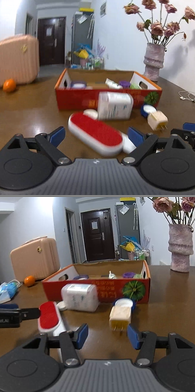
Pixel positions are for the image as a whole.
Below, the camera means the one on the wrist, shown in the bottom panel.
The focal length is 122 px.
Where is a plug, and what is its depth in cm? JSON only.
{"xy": [121, 316], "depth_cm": 22.6}
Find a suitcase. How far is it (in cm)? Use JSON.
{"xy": [35, 258], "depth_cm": 56.6}
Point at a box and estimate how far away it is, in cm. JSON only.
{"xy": [104, 292], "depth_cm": 32.1}
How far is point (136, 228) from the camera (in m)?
2.674
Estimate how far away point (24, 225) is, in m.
2.258
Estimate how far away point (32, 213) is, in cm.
212.1
